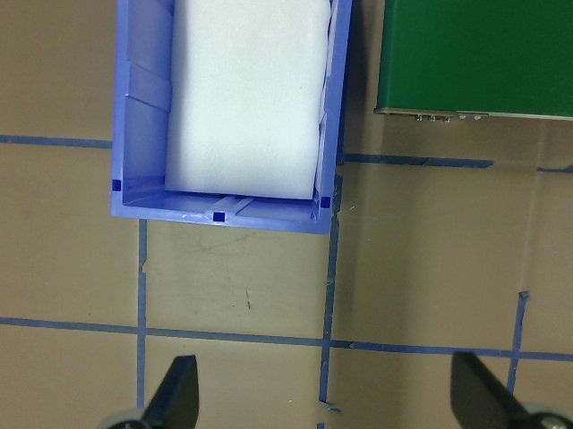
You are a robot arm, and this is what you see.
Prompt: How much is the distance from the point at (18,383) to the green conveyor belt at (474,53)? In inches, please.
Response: Approx. 27.8 inches.

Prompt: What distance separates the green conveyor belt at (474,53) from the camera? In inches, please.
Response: Approx. 16.4 inches.

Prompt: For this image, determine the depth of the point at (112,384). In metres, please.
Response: Approx. 0.563 metres.

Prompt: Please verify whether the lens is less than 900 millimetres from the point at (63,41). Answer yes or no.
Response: Yes.

